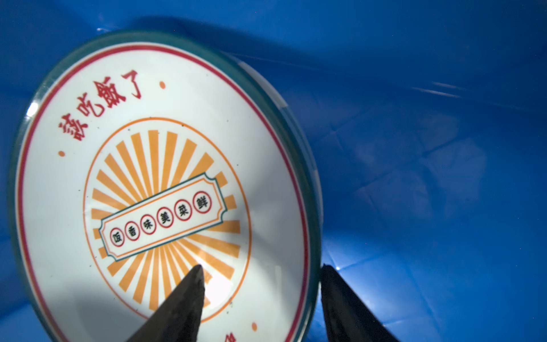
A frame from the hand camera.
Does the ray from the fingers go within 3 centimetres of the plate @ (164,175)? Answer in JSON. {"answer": false}
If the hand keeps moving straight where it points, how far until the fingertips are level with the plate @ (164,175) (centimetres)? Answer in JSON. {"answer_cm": 4.0}
